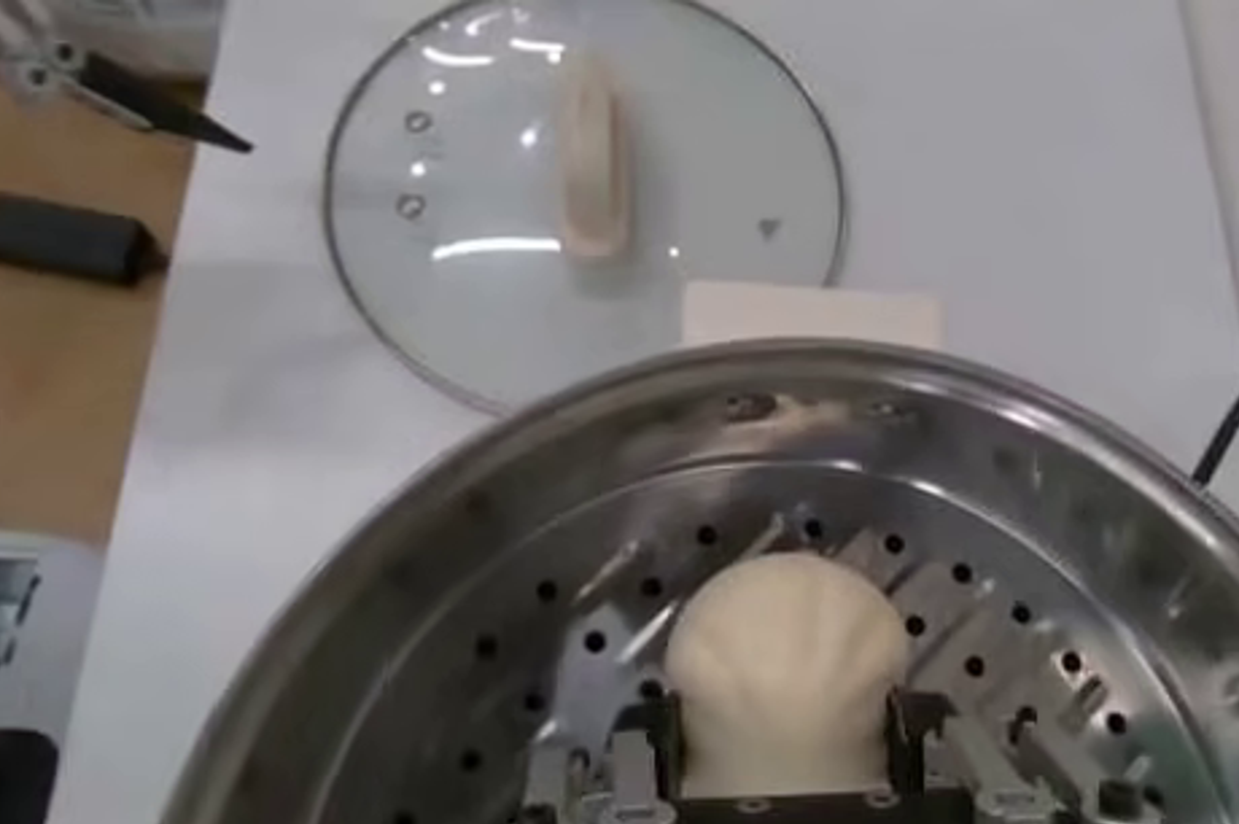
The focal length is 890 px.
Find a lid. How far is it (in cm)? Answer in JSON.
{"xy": [513, 313], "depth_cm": 45.1}
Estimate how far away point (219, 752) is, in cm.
18.8
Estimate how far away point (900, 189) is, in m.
0.506
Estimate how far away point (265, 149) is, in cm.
47.9
